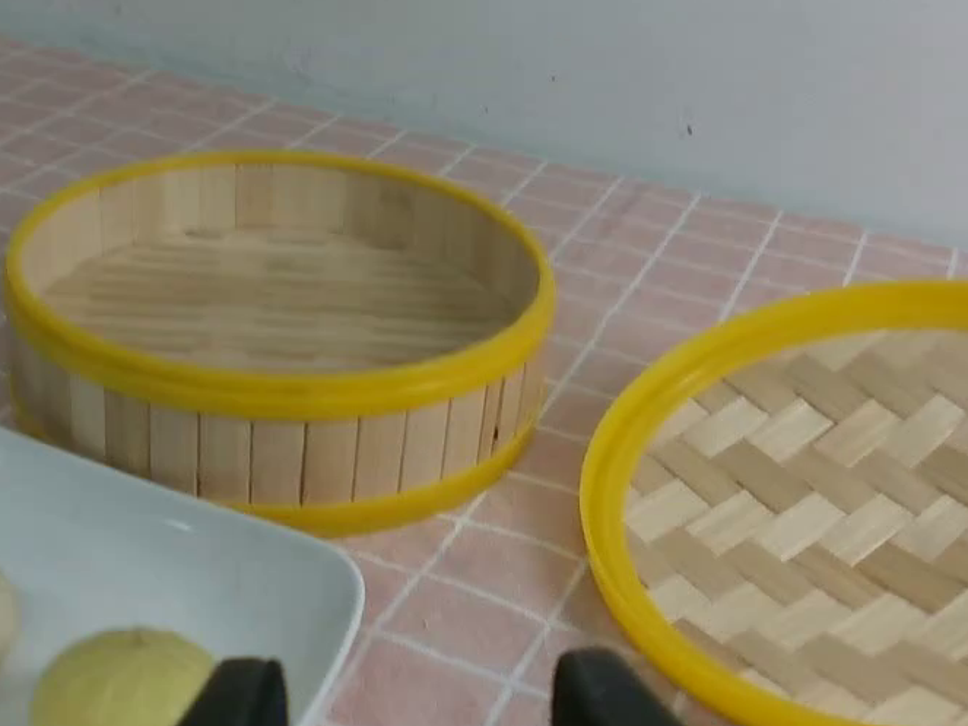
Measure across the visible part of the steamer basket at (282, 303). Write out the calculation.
Actual span ≈ 20.9 cm
Edge pixels: (7, 297), (544, 378)
Apparent span = √((544 − 7)² + (378 − 297)²) = 543 px
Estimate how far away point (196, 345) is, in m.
0.547
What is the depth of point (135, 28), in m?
0.951
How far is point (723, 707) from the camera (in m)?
0.412
